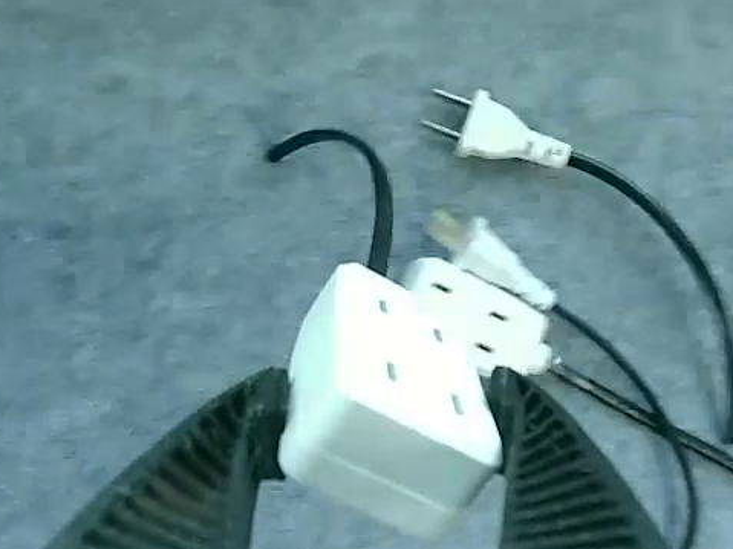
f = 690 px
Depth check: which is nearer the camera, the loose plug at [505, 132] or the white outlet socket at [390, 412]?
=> white outlet socket
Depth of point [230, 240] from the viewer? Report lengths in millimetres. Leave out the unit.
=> 250
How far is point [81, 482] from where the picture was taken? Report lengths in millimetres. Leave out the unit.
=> 239
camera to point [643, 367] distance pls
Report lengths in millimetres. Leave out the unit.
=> 253
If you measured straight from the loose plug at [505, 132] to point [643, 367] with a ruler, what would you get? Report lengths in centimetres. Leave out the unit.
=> 9.9
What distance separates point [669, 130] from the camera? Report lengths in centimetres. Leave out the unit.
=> 26.4
